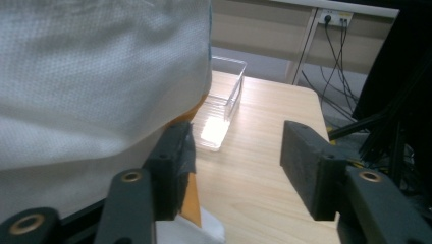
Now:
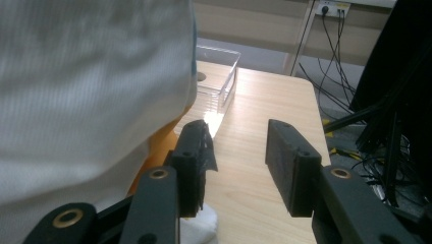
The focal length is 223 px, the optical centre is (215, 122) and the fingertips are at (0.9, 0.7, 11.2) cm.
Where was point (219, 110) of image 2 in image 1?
[225, 119]
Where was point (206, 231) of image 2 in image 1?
[217, 241]
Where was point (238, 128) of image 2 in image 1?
[244, 138]
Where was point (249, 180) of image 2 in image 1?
[255, 191]
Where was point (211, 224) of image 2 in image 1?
[220, 236]
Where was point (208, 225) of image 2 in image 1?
[217, 236]
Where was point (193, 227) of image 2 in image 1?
[205, 236]
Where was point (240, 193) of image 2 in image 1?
[247, 205]
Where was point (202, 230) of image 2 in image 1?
[213, 240]
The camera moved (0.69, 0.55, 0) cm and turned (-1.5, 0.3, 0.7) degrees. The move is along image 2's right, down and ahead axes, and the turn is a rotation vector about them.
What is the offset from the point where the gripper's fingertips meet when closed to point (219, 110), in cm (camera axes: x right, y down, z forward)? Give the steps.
In image 1: (225, 119)
Lens distortion: small
With the camera's turn undone = (225, 119) rotated by (1.5, -0.3, -0.7) degrees = (224, 113)
Parallax in x = 224 - 219 = 5 px, too small to triangulate
Estimated depth ≈ 37.8 cm
Right of the camera = (x - centre x) * depth / focal length = (219 - 215) * 37.8 / 223 = 0.7 cm
Down from the camera = (y - centre y) * depth / focal length = (110 - 122) * 37.8 / 223 = -2.0 cm
Offset = (right, down, depth) - fingertips = (0.7, -2.0, 37.8) - (0.9, 0.7, 11.2) = (-0.2, -2.7, 26.6) cm
Between the fingers? no
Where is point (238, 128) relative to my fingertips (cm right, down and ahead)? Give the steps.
In image 1: (244, 138)
Lens distortion: small
With the camera's turn undone = (244, 138) rotated by (1.5, -0.3, -0.7) degrees = (243, 132)
Parallax in x = 243 - 238 = 5 px, too small to triangulate
Estimated depth ≈ 35.2 cm
Right of the camera = (x - centre x) * depth / focal length = (238 - 215) * 35.2 / 223 = 3.6 cm
Down from the camera = (y - centre y) * depth / focal length = (128 - 122) * 35.2 / 223 = 0.9 cm
Offset = (right, down, depth) - fingertips = (3.6, 0.9, 35.2) - (0.9, 0.7, 11.2) = (2.7, 0.2, 24.0) cm
Between the fingers? no
